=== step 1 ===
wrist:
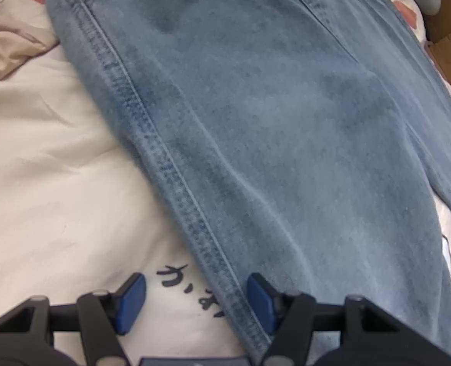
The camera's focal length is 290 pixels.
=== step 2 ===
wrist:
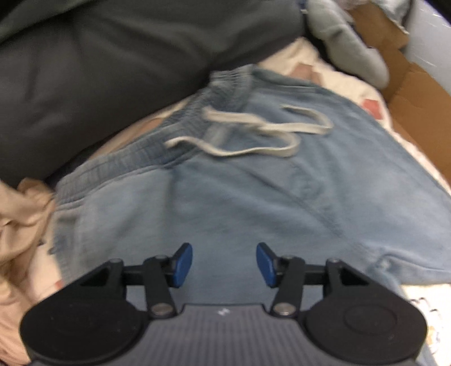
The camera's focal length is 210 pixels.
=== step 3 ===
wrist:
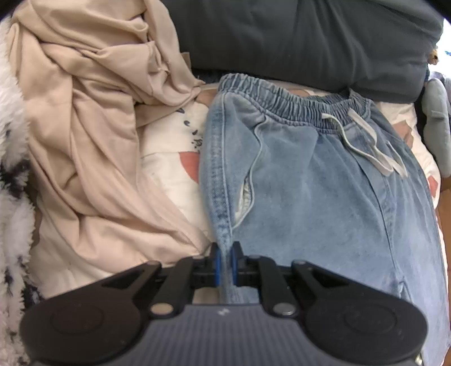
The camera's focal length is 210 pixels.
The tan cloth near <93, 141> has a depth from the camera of 11.7 cm.
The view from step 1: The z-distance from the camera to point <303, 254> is 18.5 cm.
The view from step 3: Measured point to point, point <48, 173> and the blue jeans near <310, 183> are 24.8 cm apart.
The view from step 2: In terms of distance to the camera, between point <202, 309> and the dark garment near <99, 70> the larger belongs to the dark garment near <99, 70>.
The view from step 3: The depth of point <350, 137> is 26.2 cm.
